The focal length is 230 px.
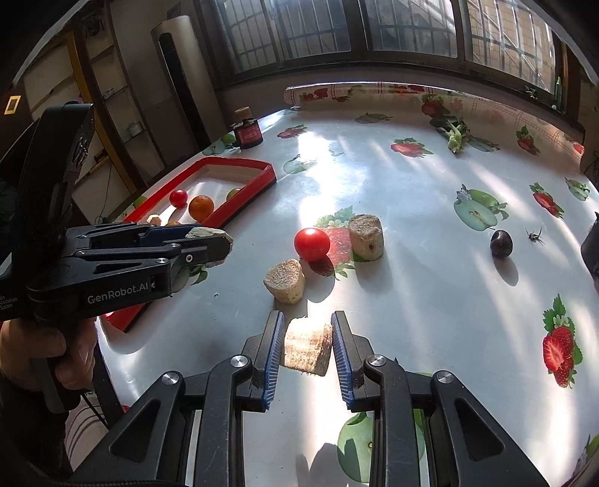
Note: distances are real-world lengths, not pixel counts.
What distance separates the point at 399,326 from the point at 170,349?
20.6 centimetres

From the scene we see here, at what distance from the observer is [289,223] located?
261mm

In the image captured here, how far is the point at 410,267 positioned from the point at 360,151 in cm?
24.8

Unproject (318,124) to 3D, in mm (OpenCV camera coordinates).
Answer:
(31, -315, 481)

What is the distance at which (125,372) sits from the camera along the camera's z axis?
16.6 cm

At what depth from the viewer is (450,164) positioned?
292mm

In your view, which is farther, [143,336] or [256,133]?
[256,133]

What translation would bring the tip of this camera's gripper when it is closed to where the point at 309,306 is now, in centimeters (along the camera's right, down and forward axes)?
(0.2, 0.4, 6.0)

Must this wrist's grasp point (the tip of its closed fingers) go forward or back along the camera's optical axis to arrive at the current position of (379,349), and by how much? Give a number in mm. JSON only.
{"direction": "forward", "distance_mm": 24}

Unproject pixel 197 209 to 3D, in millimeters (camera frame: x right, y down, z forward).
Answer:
(-143, -64, 279)

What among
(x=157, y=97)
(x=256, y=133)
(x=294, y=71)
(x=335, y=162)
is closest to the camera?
(x=335, y=162)

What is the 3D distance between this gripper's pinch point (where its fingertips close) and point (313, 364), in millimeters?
34

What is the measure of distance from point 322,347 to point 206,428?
2.65 inches

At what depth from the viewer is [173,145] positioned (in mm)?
1698

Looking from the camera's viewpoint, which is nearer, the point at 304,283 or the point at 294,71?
the point at 304,283

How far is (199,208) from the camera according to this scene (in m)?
0.279

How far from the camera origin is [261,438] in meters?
0.124

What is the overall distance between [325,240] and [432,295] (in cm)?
10.6

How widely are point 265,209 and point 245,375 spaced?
242mm

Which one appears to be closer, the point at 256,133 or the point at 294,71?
the point at 256,133

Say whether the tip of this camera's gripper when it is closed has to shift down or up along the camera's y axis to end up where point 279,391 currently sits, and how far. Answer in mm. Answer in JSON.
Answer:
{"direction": "down", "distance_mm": 60}

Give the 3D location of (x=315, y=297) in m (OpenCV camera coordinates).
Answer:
(0.009, 0.033, 0.193)

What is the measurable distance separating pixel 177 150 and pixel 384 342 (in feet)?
7.581

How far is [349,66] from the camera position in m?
1.012

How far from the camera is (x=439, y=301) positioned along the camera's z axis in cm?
16.6

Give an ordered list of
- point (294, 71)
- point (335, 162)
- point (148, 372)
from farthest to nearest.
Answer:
point (294, 71) > point (335, 162) > point (148, 372)

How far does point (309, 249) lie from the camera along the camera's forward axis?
20.3 centimetres
